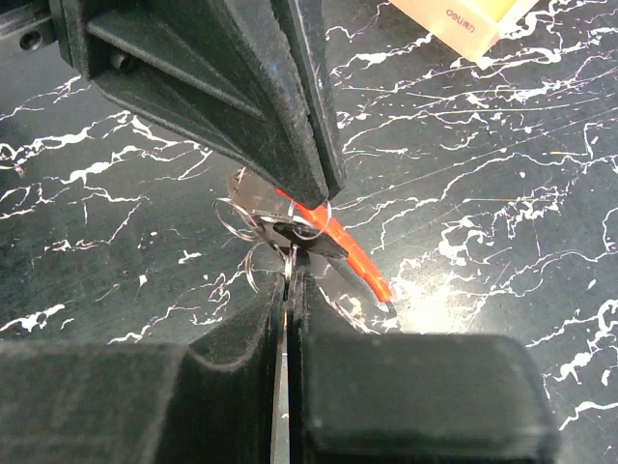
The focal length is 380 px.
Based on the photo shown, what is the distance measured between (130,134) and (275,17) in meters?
0.251

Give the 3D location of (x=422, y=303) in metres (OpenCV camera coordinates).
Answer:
(0.082, 0.049, 0.276)

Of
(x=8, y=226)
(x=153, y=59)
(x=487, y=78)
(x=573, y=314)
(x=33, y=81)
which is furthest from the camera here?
(x=487, y=78)

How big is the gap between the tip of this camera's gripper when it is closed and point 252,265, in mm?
128

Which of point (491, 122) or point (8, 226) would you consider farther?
point (491, 122)

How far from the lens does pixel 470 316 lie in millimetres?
276

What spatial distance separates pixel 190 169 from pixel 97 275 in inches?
3.99

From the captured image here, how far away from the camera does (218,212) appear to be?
0.284 m

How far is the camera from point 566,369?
0.885 ft

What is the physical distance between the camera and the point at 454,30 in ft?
1.147

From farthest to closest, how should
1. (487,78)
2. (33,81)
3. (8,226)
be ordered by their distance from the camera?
(487,78) → (33,81) → (8,226)

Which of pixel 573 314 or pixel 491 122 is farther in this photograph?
pixel 491 122

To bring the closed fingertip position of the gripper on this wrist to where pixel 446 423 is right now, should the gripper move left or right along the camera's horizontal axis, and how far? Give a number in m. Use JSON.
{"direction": "right", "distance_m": 0.019}

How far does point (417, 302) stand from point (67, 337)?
239 mm

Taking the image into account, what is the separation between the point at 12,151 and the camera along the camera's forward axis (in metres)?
0.284

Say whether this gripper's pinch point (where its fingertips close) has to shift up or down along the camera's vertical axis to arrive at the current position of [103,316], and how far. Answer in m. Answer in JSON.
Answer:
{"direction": "down", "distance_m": 0.037}

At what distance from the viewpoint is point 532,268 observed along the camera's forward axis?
0.965ft

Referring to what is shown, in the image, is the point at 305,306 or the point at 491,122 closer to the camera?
the point at 305,306

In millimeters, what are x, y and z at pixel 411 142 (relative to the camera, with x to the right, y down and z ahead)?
(87, -79, 322)

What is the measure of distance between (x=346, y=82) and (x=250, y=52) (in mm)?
273

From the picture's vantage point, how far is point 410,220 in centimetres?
29.7

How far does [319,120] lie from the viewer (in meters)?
0.107

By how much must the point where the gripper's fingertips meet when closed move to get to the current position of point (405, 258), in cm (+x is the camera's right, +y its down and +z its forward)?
(8.0, 0.1, 13.7)

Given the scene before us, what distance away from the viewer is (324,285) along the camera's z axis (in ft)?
0.895

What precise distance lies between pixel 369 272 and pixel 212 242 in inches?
4.58

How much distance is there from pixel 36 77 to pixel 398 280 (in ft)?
1.091

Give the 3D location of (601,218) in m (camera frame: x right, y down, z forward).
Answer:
(0.245, -0.014, 0.316)
